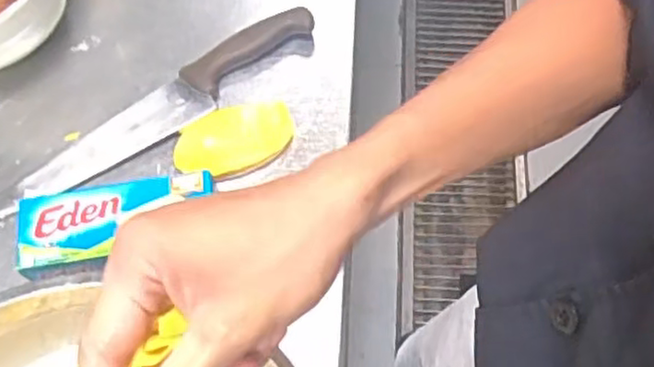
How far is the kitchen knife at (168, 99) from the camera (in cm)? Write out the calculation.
Edges: (32, 196), (306, 7)
Real size across the view ~ 31.7 cm
Size in pixels = sqrt((306 - 32)**2 + (196 - 7)**2) = 333 px
Focal length ~ 670 px
Distance = focal length * real size / size in pixels = 670 * 31.7 / 333 = 63.8 cm
